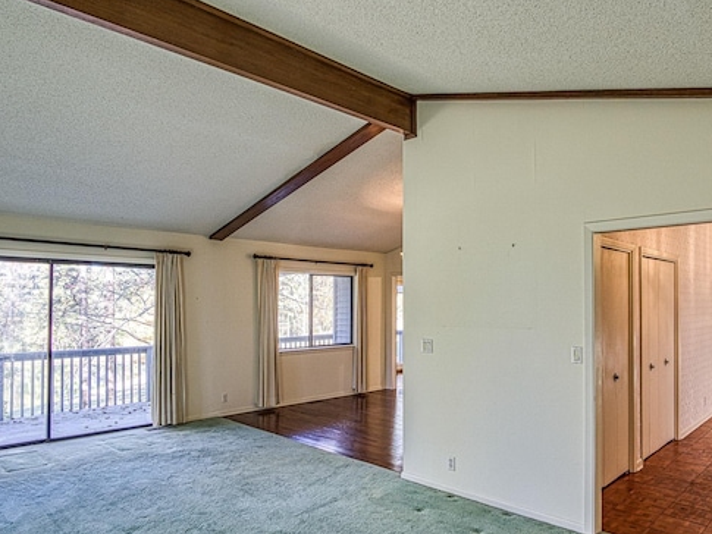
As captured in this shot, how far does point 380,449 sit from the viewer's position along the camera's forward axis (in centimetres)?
527

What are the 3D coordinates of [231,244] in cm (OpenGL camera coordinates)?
(-174, 32, -734)

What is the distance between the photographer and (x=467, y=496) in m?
3.88

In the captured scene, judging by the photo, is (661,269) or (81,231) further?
(81,231)

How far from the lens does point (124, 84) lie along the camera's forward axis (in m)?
3.83

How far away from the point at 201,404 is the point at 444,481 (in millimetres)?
3990

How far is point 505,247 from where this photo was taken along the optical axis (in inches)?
149

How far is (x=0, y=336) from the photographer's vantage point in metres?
5.87

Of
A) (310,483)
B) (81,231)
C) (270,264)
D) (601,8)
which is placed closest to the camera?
(601,8)

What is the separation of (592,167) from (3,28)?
3721 mm

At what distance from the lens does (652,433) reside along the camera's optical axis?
15.7 feet

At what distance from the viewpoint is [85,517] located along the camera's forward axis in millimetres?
3768

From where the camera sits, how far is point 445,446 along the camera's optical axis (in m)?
4.11

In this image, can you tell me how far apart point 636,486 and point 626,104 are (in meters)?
3.04

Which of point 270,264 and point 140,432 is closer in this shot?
point 140,432

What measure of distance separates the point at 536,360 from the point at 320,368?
5.07 meters

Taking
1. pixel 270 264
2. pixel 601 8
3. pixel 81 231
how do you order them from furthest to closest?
pixel 270 264, pixel 81 231, pixel 601 8

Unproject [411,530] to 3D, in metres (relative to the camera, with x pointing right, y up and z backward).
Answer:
(0.38, -1.78, -3.35)

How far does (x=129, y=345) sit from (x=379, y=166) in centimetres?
401

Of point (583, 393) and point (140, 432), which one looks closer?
point (583, 393)

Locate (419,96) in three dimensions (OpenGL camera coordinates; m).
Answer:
(0.53, 1.42, -4.22)

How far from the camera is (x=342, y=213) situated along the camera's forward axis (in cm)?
698

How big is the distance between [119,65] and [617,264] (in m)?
4.07
